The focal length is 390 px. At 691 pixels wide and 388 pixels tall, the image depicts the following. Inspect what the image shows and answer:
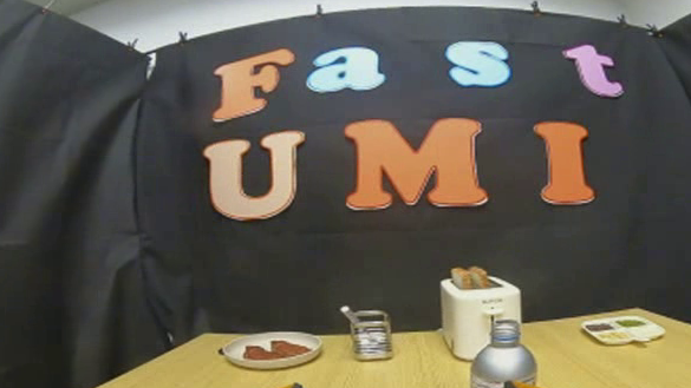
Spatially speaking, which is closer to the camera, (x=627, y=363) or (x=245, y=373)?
(x=627, y=363)

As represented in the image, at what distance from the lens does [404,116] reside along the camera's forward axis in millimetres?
879

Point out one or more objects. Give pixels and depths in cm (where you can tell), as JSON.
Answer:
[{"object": "small divided tray", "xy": [624, 329], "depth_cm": 57.2}, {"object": "small wire holder", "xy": [371, 334]}, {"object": "plate", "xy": [271, 352], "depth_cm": 68.5}, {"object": "white toaster", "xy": [477, 316], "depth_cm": 56.0}]

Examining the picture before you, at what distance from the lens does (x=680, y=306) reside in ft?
2.222

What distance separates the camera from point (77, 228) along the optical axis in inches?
30.31

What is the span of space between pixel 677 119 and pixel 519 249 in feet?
2.127

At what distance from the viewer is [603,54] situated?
0.822 m

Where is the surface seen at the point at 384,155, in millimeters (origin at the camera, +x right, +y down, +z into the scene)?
(86, -103, 872)

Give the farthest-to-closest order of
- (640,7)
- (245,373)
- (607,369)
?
(640,7), (245,373), (607,369)

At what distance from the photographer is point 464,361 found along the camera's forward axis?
22.69 inches

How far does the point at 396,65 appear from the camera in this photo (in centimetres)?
90.4

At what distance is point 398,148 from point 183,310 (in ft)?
2.302

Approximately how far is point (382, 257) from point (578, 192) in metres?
0.490

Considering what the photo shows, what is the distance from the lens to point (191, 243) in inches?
36.73

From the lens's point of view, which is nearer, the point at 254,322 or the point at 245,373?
the point at 245,373

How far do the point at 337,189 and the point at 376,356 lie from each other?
43.2cm

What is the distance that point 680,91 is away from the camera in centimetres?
75.6

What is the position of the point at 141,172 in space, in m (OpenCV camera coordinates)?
(-0.562, -0.088, 0.965)
